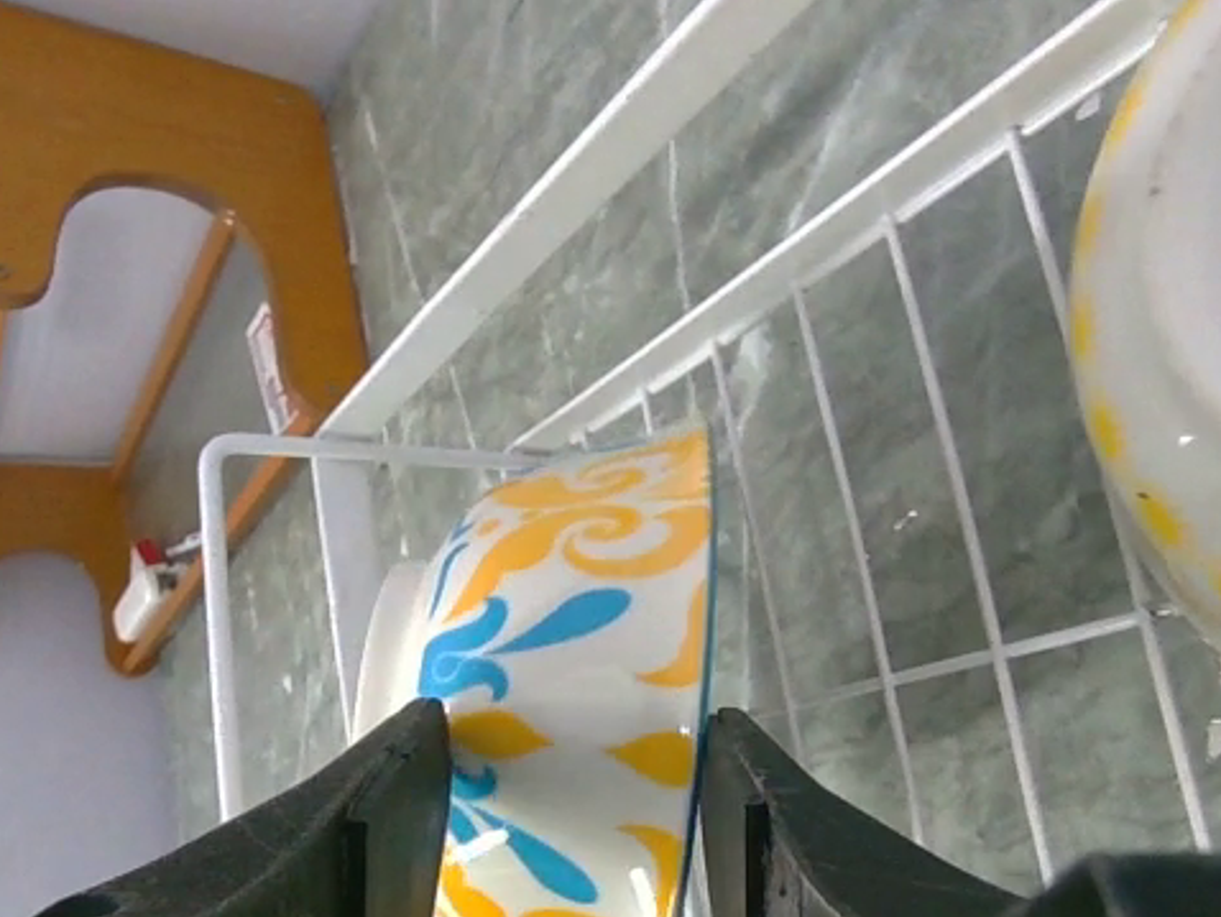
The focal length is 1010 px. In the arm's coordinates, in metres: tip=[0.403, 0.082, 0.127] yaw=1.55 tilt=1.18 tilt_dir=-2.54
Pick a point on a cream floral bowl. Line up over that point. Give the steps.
Cream floral bowl: at (558, 616)
Going straight down, the gripper lands at: (593, 716)
Error right in the image ≈ -0.004 m
Error up in the image ≈ 0.015 m
Image right, in the arm's axes = (cos(yaw), sin(yaw)) = (cos(1.55), sin(1.55)) = (0.021, 1.000)
Image up, in the arm's axes = (-sin(yaw), cos(yaw)) = (-1.000, 0.021)
Move = error right * image right + error up * image up = -0.004 * (0.021, 1.000) + 0.015 * (-1.000, 0.021) = (-0.015, -0.004) m
Goal = tip + move = (0.403, 0.082) + (-0.015, -0.004) = (0.388, 0.078) m
Length of the move = sqrt((-0.015)^2 + (-0.004)^2) = 0.016 m
Lined up before moving (within 0.02 m)? 0.016 < 0.02, so yes
